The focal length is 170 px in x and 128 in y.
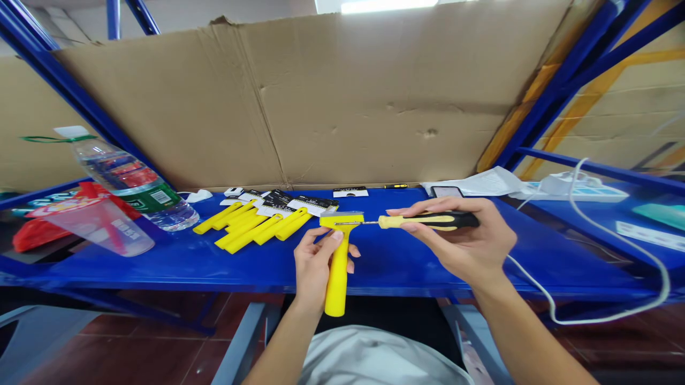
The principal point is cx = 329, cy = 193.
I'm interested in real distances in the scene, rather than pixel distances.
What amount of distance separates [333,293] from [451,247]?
18.4 centimetres

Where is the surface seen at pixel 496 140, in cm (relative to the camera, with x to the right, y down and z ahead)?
(46.7, -19.5, 47.1)

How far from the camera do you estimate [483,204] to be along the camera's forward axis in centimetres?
15.8

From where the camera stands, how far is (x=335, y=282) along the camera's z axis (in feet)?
0.822

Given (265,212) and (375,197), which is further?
(375,197)

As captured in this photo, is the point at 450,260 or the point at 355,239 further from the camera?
the point at 355,239

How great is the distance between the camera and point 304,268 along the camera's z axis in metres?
0.256

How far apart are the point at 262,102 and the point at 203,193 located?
0.464 metres

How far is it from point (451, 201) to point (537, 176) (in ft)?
2.289

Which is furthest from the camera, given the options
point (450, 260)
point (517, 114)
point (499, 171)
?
point (499, 171)

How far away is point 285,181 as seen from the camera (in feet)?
1.984

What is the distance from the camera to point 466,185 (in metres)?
0.530

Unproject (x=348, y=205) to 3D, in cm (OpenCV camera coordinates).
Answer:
(6.0, 5.0, 51.5)

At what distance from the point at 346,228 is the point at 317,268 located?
9.1 centimetres

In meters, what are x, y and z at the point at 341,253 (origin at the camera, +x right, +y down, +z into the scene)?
(0.020, 0.125, 0.267)

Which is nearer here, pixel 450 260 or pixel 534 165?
pixel 450 260

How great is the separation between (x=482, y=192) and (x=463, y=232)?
44.8 cm

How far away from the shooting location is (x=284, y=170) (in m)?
0.569

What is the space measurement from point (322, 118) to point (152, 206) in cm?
49.7

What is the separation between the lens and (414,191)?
60.1cm

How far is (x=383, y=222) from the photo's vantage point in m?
0.219

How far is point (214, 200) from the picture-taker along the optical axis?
629 mm

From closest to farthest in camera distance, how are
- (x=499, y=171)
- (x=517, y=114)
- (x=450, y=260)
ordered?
(x=450, y=260) → (x=517, y=114) → (x=499, y=171)
